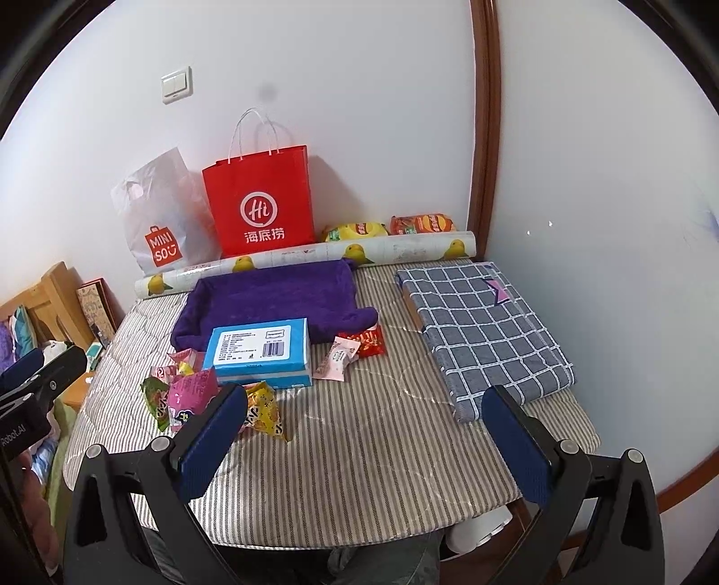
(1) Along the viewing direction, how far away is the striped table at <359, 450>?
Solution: About 307 mm.
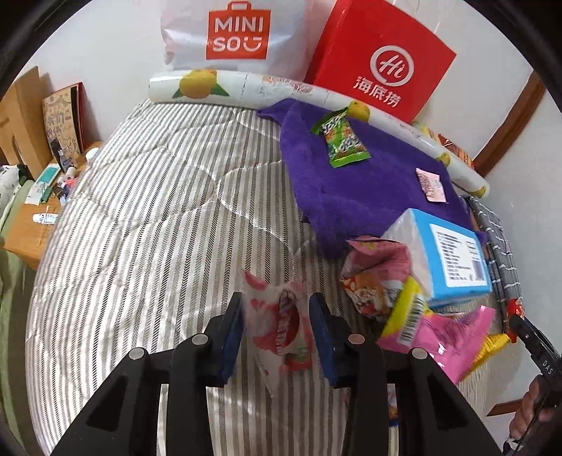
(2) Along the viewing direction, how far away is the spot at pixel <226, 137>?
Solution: About 242 mm.
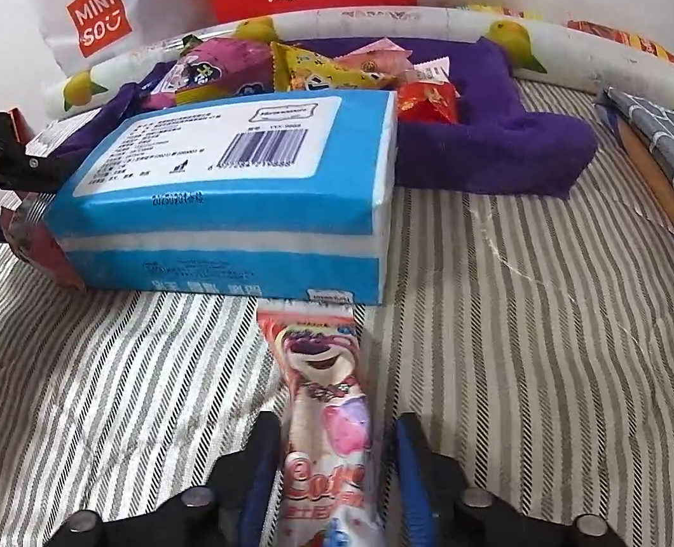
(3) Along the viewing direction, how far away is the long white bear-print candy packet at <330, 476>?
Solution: About 90 mm.
